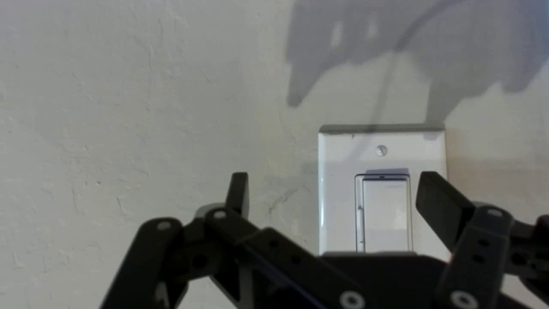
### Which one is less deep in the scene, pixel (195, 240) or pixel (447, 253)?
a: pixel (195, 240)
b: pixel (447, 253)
a

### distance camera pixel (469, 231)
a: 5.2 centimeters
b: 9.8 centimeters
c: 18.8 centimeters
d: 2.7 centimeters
b

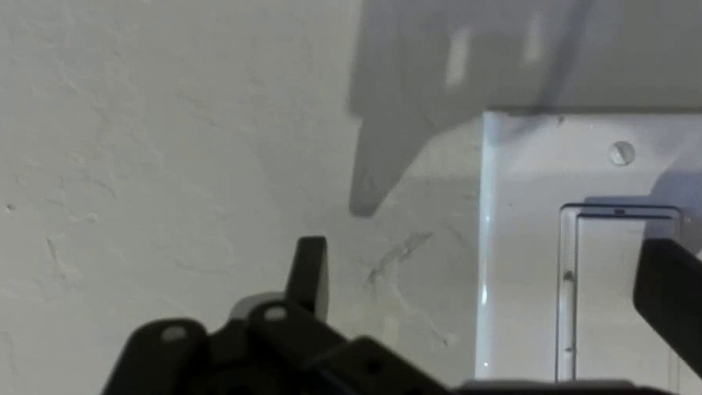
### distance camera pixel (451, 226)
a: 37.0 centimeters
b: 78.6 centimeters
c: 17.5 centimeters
c

